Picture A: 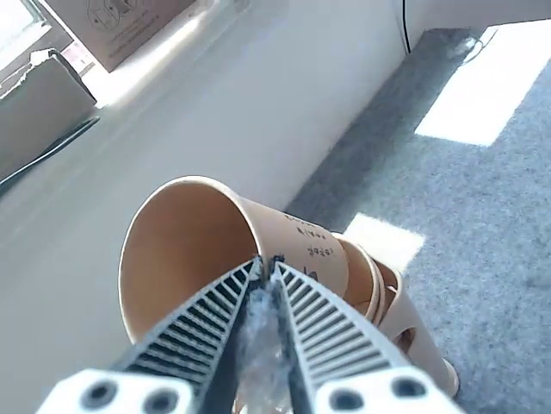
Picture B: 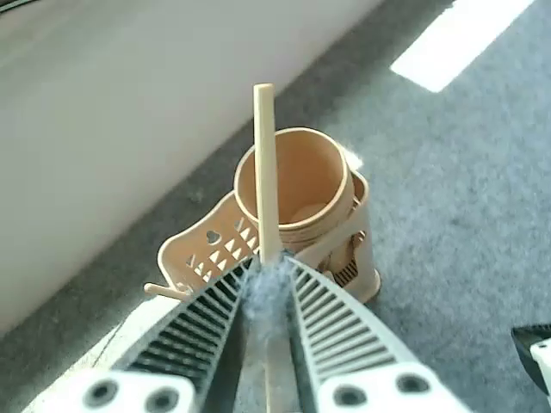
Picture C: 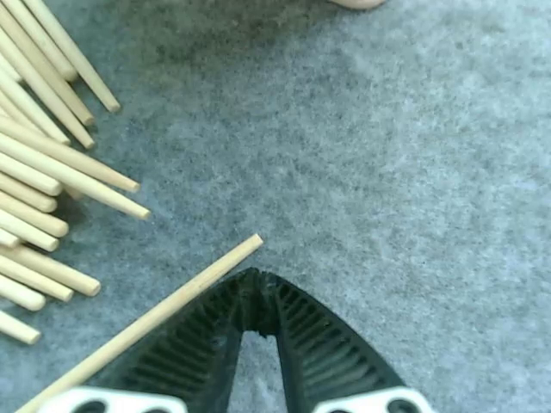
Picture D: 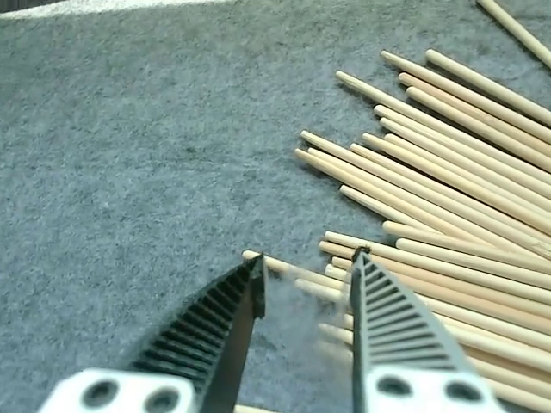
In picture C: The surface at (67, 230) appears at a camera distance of 0.13 m.
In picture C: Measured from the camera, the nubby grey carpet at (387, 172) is 0.15 m away.
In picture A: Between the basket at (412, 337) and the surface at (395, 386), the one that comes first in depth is the surface at (395, 386).
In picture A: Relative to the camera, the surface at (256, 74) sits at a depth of 0.48 m.
